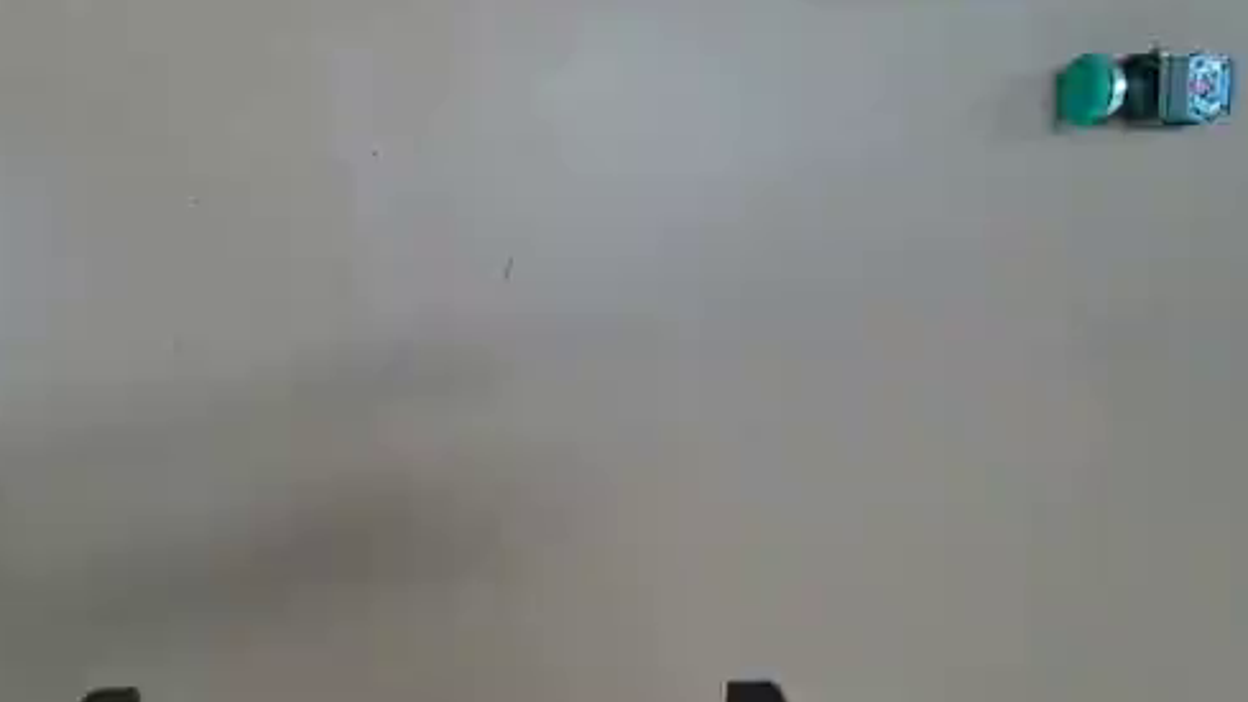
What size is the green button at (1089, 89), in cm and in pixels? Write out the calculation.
Actual size ~ 3.7 cm
Edges: (1089, 54), (1089, 123)
Size in the image = 123 - 54 = 69 px
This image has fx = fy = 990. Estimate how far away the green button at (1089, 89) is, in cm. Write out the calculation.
Depth = focal length * actual size / size in the image = 990 * 3.7 / 69 = 53.1 cm
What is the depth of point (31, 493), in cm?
57.3
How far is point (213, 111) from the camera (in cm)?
54.7
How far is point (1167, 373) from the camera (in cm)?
56.5
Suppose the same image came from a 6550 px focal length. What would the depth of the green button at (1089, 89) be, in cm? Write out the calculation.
Depth = focal length * actual size / size in the image = 6550 * 3.7 / 69 = 351.2 cm
